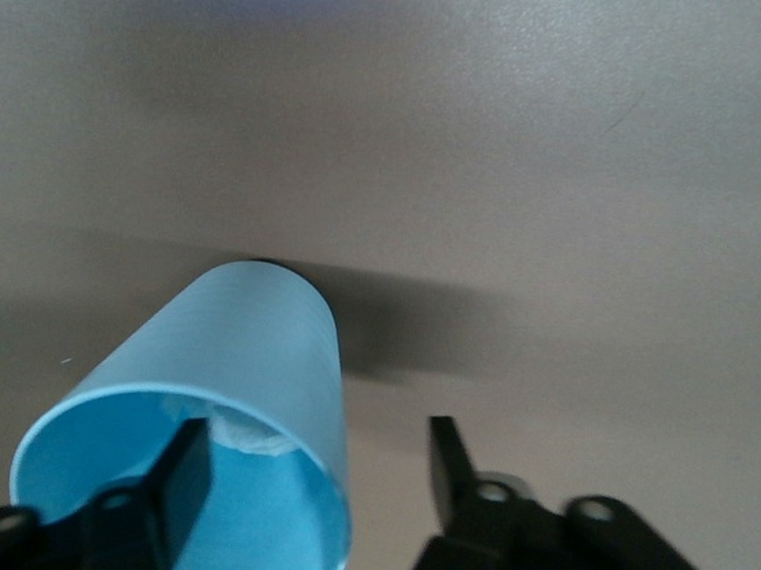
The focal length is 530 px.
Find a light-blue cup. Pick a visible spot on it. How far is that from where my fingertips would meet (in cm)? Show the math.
Where the fingertips would meet: pixel (320, 436), depth ≈ 16.4 cm
Light-blue cup: pixel (239, 353), depth ≈ 12.1 cm
Forward = object depth − fingertip depth = 12.1 − 16.4 = -4.3 cm
Right of the fingertips ≈ -1.6 cm
Down from the fingertips ≈ -3.4 cm
Distance = √(forward² + right² + down²) = √((-4.3)² + (-1.6)² + (-3.4)²) = 5.7 cm
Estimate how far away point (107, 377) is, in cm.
11.1
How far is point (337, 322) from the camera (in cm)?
18.6
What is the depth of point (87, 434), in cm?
14.1
